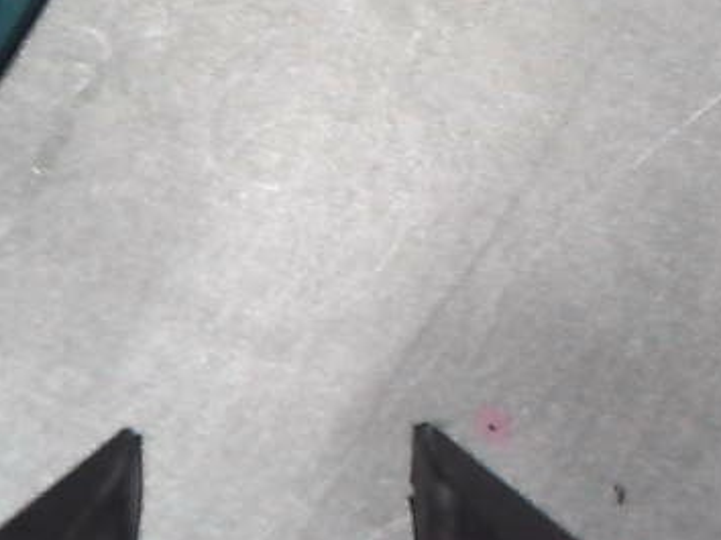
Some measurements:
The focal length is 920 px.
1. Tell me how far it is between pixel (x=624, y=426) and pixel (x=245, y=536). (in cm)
Going straight from pixel (x=624, y=426) to pixel (x=245, y=536) covers 10.8 centimeters.
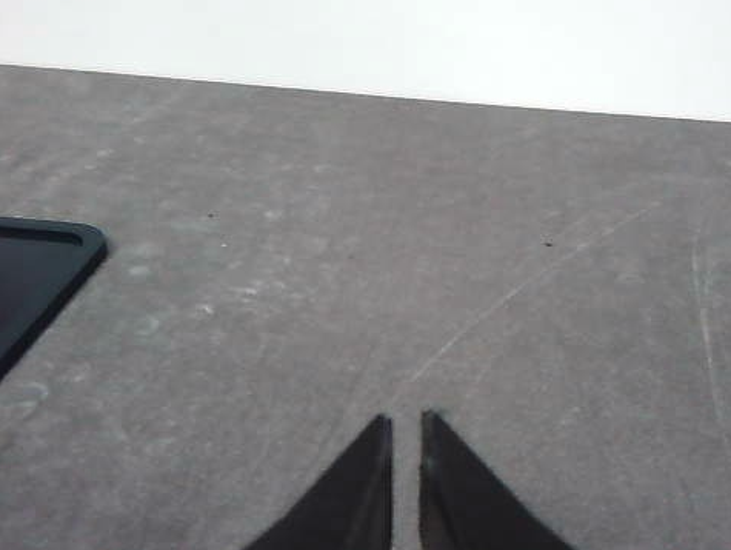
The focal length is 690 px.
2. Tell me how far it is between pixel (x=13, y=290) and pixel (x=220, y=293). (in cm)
Going straight from pixel (x=13, y=290) to pixel (x=220, y=293) covers 10.6 centimeters.
